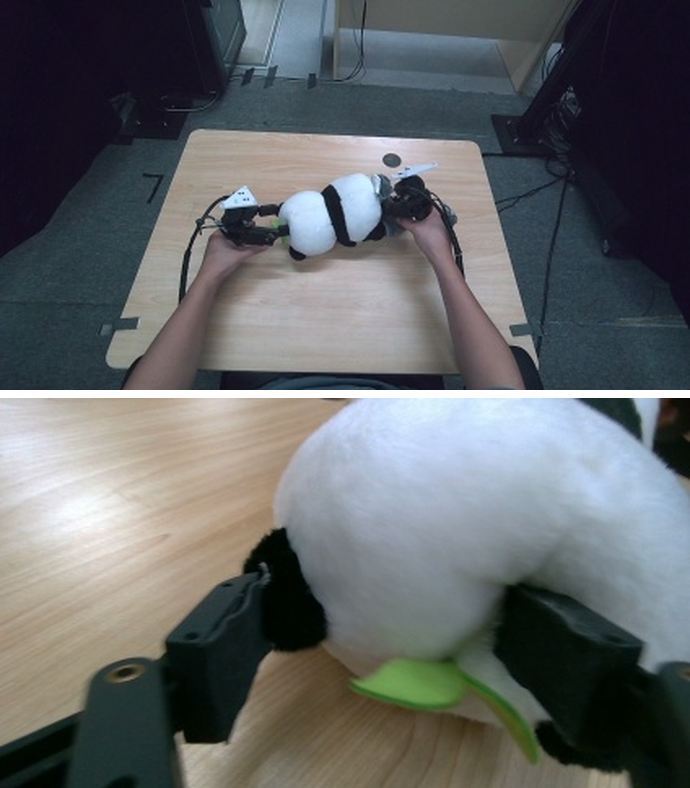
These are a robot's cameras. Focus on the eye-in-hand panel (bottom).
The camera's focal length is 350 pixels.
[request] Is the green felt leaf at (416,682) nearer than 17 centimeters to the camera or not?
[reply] Yes
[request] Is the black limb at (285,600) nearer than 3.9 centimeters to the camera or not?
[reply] No
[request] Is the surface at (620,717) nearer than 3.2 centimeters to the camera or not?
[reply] No
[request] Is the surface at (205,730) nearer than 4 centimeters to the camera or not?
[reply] No
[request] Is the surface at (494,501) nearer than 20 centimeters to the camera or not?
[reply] Yes
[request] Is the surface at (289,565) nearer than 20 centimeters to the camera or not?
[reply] Yes
